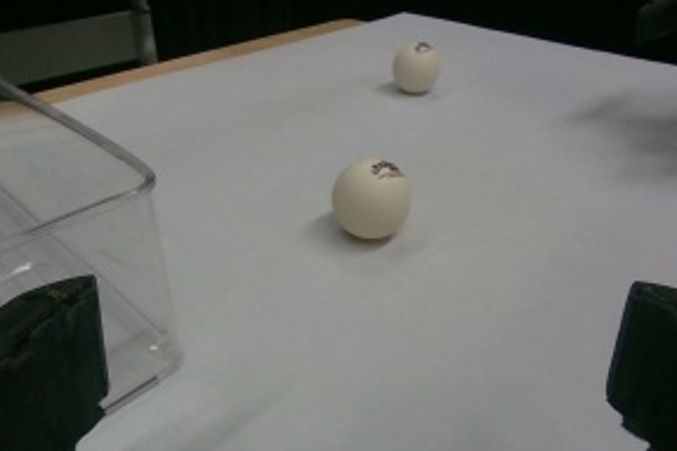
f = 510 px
(1) If rows were numbered upward starting from the bottom edge, which of the white ball at (418,60) or the ping-pong ball at (373,194) would be in a lower-numbered row?
Solution: The ping-pong ball.
(2) If fog creeps into the image from the top edge, which of the ping-pong ball at (373,194) or the white ball at (418,60) is swallowed first?
Solution: The white ball.
(3) Considering only the ping-pong ball at (373,194) and the white ball at (418,60), is the white ball at (418,60) in the background or the foreground?
Solution: The background.
